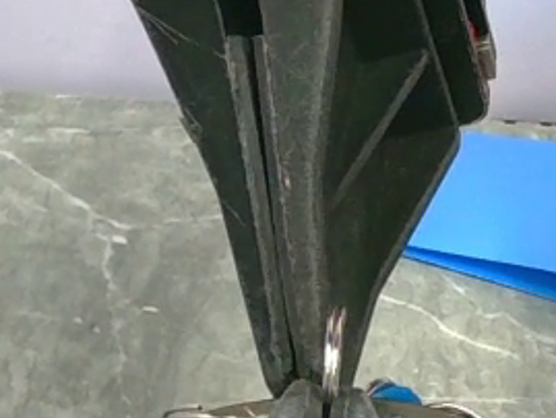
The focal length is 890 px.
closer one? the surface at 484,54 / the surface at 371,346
The surface at 484,54
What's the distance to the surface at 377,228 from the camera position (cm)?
About 18.6 cm
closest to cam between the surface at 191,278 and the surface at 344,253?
The surface at 344,253
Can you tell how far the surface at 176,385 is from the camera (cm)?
About 44.5 cm
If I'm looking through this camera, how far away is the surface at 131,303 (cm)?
About 50.4 cm
